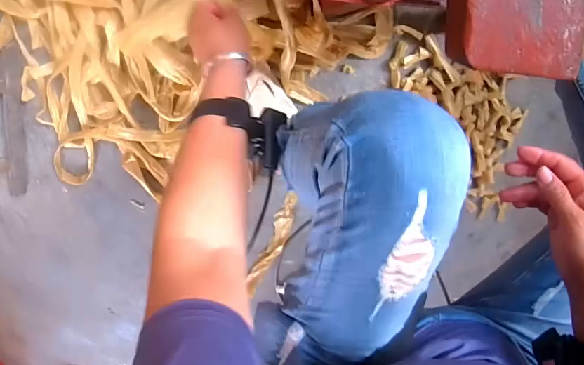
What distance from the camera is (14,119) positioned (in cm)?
70.1

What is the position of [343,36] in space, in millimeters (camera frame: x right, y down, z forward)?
(87, -225, 647)

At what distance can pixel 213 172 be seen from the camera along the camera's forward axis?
36.5cm

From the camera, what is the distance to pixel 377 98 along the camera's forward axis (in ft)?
0.970

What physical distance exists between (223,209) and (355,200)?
121mm

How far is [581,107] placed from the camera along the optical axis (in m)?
0.467

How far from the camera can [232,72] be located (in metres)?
0.436

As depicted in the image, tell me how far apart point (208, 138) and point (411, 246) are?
0.202 meters

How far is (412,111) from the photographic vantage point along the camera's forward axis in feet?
0.926

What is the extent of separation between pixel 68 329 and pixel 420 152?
1.082 metres

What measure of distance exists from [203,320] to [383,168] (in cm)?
15.0

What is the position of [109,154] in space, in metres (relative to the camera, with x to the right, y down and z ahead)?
(-0.345, -0.052, 0.765)

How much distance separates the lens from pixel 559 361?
334 millimetres

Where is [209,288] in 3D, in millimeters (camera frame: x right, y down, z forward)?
(-62, 82, 321)

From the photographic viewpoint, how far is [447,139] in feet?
0.910

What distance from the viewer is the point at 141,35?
0.571m

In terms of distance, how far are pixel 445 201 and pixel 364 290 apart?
3.64 inches
